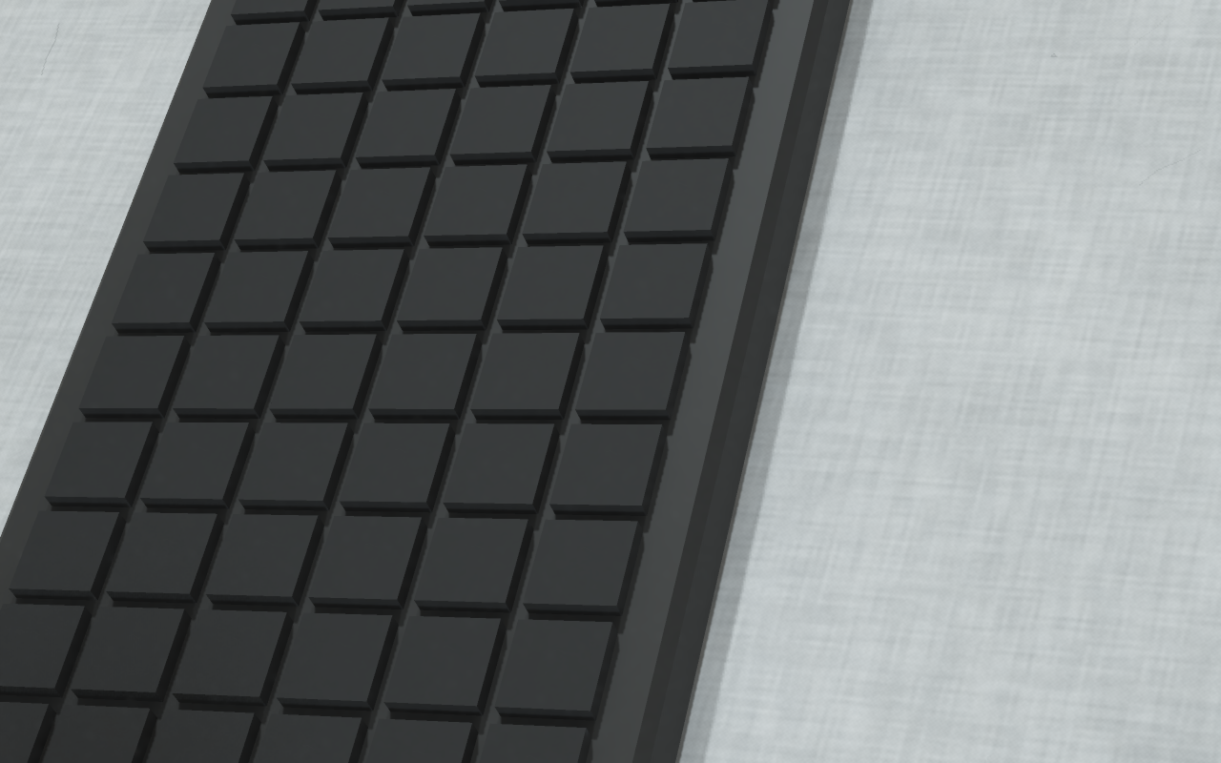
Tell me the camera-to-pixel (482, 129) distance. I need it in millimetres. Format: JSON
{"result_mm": 535}
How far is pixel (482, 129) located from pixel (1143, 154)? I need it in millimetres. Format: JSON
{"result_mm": 119}
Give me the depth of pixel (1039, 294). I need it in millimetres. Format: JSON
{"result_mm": 496}
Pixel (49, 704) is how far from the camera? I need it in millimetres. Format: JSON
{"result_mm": 488}
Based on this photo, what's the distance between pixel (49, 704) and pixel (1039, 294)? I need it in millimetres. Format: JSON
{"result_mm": 179}
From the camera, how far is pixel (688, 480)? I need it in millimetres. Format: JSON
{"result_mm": 476}
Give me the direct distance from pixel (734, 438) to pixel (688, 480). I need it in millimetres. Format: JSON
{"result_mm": 14}
